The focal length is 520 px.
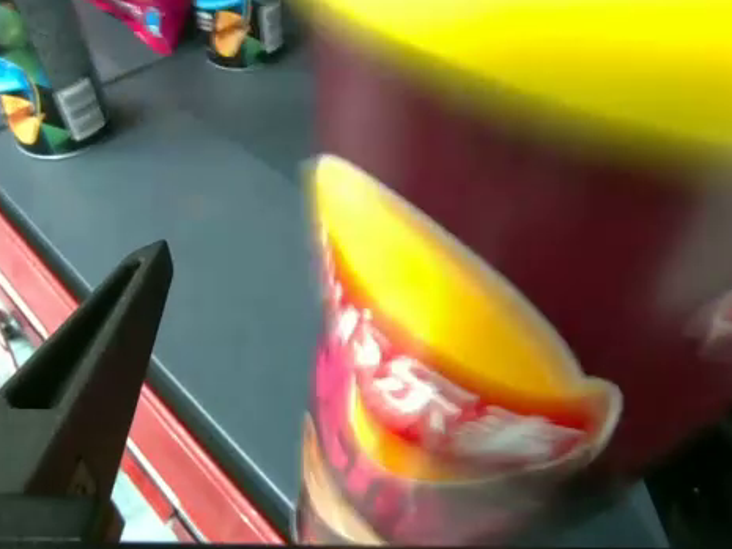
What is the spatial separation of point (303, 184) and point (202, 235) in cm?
7.1

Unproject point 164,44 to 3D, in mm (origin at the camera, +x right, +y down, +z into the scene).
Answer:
(-162, -184, 408)

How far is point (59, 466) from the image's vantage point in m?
0.068

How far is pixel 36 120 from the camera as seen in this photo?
0.985 feet

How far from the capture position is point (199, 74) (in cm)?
39.6

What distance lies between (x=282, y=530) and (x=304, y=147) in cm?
23.6

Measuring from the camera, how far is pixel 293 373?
240 mm

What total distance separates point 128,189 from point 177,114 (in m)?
0.083

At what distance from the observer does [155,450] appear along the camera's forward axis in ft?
0.768

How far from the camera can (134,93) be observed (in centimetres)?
37.5

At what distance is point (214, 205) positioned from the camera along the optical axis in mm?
307

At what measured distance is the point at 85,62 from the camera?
304mm

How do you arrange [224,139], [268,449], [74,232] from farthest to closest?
[224,139], [74,232], [268,449]

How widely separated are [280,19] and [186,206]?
7.21 inches

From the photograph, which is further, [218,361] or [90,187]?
[90,187]

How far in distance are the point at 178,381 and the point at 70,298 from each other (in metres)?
0.082

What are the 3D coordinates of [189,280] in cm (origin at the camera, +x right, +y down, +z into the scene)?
(-9.3, 0.4, 26.8)

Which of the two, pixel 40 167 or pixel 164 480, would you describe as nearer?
pixel 164 480

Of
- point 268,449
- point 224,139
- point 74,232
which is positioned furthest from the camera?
point 224,139

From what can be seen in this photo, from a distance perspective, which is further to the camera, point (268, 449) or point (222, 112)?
point (222, 112)

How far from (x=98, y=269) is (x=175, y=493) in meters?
0.122

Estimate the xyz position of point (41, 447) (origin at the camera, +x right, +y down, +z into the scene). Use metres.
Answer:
(-0.043, 0.023, 0.066)

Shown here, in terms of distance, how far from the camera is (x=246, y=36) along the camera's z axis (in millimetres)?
382
